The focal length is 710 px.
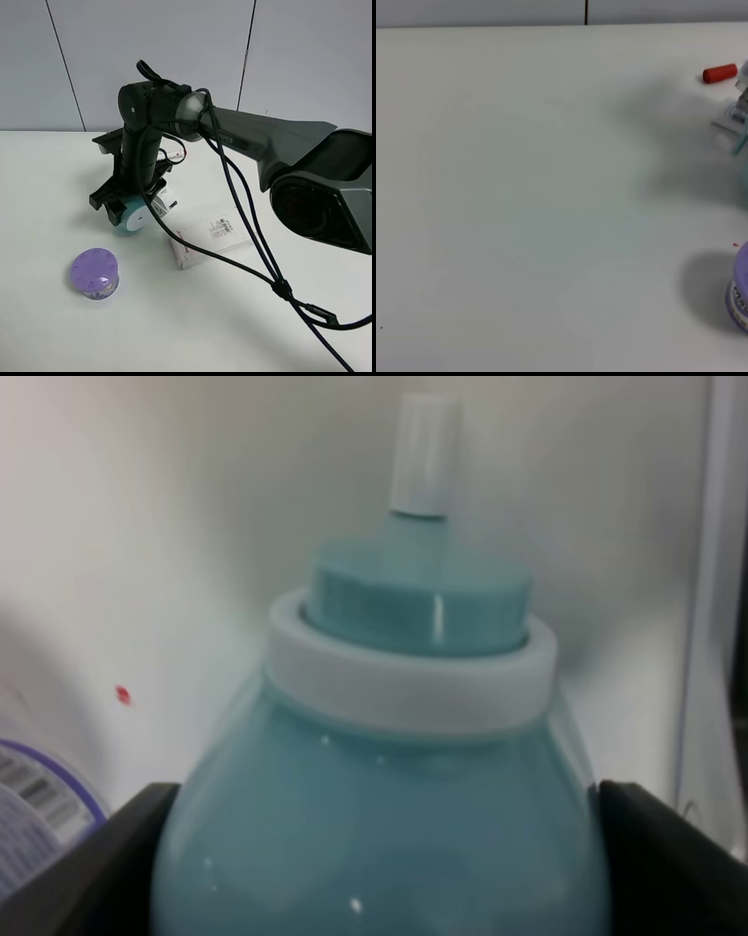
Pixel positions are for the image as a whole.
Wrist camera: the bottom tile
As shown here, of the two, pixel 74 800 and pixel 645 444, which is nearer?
pixel 645 444

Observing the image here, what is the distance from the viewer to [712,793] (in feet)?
0.507

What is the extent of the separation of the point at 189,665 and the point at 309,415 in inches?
2.58

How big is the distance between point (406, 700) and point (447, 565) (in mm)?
31

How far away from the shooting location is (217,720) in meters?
0.176

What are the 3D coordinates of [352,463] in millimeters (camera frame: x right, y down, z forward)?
(-5, -41, 152)

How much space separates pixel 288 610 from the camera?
0.540ft

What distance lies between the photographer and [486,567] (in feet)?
0.501

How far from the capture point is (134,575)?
17.0 cm

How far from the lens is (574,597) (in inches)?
5.97

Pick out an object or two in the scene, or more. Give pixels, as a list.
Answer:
- sharpener [411, 725]

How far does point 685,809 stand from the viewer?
0.160m

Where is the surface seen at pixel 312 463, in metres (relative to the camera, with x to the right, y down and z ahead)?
(-0.014, -0.042, 0.154)

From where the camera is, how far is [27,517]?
0.170 meters

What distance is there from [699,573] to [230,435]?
10.2 cm

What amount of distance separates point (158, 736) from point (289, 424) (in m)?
0.084
